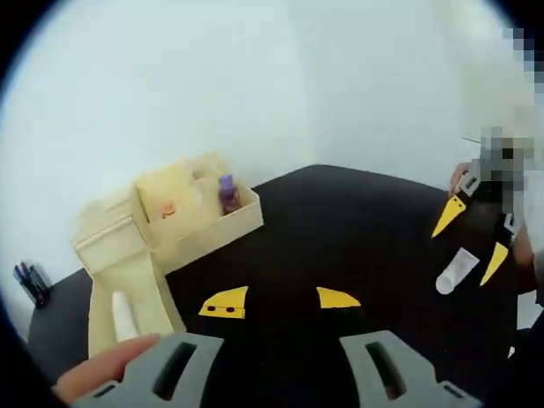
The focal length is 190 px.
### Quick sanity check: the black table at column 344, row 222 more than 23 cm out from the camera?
yes

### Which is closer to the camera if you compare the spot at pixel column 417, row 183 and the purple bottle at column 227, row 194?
the purple bottle at column 227, row 194

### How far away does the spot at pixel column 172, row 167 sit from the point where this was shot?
35.2 cm

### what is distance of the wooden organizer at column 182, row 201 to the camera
36.1 cm

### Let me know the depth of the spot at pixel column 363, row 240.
26.5 cm

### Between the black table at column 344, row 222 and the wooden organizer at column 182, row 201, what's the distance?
32.5 cm

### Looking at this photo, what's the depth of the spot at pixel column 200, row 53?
35.3 cm

